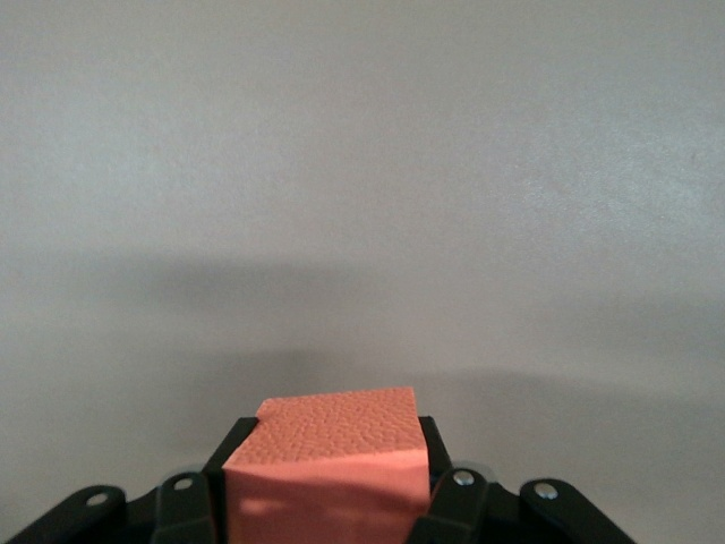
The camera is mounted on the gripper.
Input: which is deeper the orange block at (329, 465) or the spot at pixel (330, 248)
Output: The spot at pixel (330, 248)
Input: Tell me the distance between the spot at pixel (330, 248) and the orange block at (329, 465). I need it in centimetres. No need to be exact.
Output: Around 16 centimetres
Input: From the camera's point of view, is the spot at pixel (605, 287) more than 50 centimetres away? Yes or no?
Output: No
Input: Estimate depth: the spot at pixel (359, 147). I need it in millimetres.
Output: Around 267 millimetres
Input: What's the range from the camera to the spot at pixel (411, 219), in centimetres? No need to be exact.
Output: Around 27 centimetres
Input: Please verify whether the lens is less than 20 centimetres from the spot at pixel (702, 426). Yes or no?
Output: No
